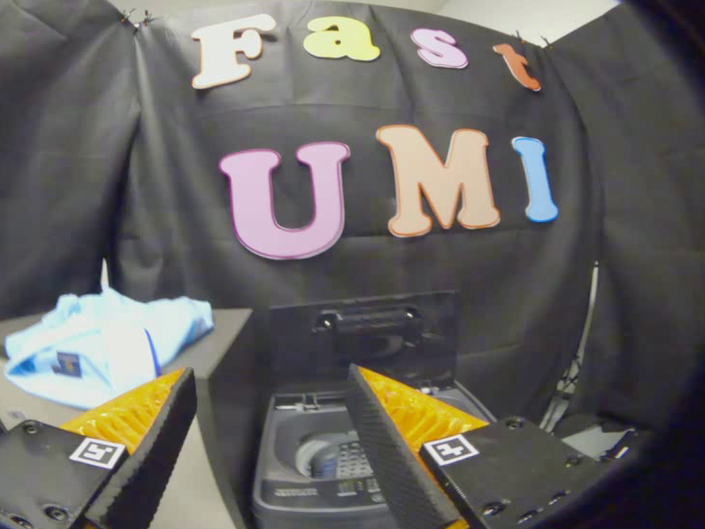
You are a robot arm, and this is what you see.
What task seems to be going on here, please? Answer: Probably loading laundry into a washing machine
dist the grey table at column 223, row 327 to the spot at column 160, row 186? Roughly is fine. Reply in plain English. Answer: In the real scene, the grey table at column 223, row 327 and the spot at column 160, row 186 are separated by 20 inches, point to point.
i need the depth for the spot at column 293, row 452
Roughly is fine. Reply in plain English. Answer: From the lens, the spot at column 293, row 452 is about 18 inches away.
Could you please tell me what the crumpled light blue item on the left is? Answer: A piece of clothing, likely a shirt
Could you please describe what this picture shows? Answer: A two-fingered gripper with orange and black fingers faces an open top-loading washing machine, with light blue clothing on a surface to the left and colourful letters spelling "Fast UMI" on a black curtain behind.
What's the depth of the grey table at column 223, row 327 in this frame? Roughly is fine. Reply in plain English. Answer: In this image, the depth of the grey table at column 223, row 327 is roughly 15 inches.
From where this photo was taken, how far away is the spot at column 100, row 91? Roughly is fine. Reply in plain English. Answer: The distance between the lens and the spot at column 100, row 91 is 19 inches.
